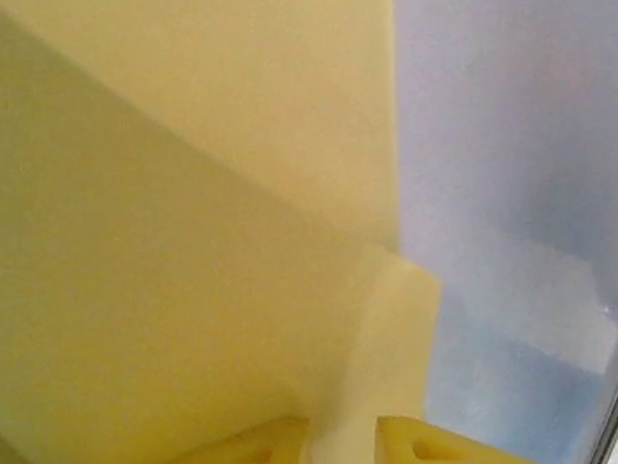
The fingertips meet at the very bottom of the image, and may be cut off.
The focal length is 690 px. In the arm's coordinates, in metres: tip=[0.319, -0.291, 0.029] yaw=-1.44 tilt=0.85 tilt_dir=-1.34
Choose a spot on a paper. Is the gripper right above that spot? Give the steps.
Paper: pixel (122, 164)
Going straight down, the gripper lands at: (318, 436)
Offset right in the picture ≈ -0.022 m
Offset up in the picture ≈ 0.045 m
Picture right, in the arm's axes = (cos(yaw), sin(yaw)) = (cos(-1.44), sin(-1.44)) = (0.130, -0.991)
Picture up, in the arm's axes = (-sin(yaw), cos(yaw)) = (0.991, 0.130)
Move = offset right × picture right + offset up × picture up = -0.022 × (0.130, -0.991) + 0.045 × (0.991, 0.130) = (0.042, 0.028) m
Goal = tip + move = (0.319, -0.291) + (0.042, 0.028) = (0.361, -0.263) m
Distance to move = √(0.042² + 0.028²) = 0.050 m
Lined up (within 0.02 m)? 0.050 ≥ 0.02, so no
